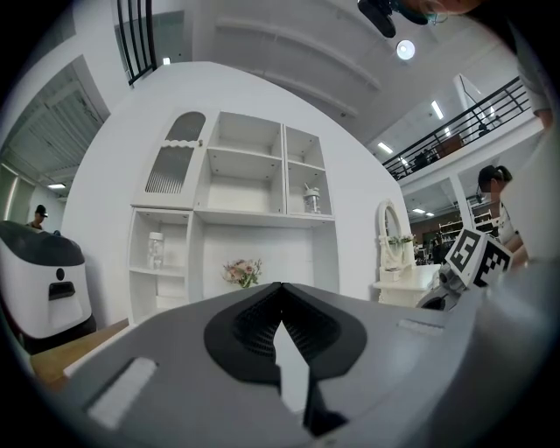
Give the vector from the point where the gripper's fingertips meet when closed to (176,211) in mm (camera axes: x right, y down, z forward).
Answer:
(-409, -94, 318)

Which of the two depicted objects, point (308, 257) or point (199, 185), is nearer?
point (199, 185)

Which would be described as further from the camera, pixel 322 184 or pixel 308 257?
pixel 308 257

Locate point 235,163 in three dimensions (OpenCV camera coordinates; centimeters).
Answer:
(-24.3, -31.5, 65.3)

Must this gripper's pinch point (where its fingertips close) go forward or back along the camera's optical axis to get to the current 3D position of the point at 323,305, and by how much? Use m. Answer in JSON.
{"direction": "back", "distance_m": 0.046}

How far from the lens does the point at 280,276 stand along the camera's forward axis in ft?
2.441

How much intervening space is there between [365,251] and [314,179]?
2.568ft

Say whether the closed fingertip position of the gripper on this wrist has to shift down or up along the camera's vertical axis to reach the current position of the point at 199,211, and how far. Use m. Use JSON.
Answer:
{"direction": "up", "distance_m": 0.095}

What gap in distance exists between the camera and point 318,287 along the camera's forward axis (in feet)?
2.473

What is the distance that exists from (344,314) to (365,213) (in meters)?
1.357

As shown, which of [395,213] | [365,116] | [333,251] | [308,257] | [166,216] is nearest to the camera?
[166,216]

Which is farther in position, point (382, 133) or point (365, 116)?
point (382, 133)

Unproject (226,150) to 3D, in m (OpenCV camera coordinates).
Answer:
(-0.262, -0.343, 0.558)

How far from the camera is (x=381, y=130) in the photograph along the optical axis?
3709 mm

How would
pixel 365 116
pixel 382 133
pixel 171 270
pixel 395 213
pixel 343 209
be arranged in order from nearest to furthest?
pixel 171 270 < pixel 343 209 < pixel 395 213 < pixel 365 116 < pixel 382 133

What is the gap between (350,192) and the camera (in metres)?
1.130

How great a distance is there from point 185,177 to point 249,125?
53.4 centimetres

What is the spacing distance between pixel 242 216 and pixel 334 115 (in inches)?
206.30

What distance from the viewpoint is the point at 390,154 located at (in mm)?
4754

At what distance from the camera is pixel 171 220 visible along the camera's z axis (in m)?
0.527

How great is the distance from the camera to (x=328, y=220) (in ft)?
2.190

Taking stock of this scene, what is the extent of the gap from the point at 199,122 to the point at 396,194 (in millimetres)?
2416

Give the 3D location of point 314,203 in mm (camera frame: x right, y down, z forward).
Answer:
(175, -97, 675)

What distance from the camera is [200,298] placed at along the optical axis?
1.750 ft

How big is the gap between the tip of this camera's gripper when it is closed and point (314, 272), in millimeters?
781

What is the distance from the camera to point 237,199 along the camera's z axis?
2.496ft

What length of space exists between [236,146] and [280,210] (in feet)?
1.947
